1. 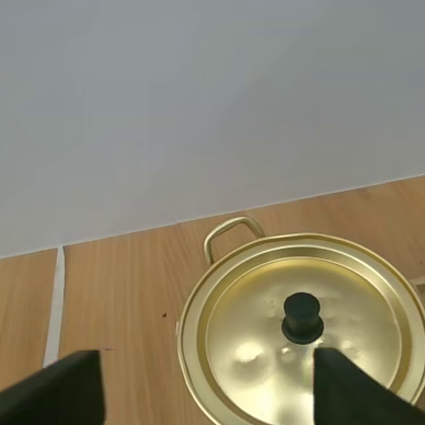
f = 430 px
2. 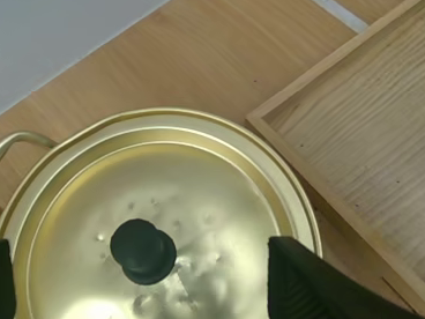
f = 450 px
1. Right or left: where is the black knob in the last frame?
Left.
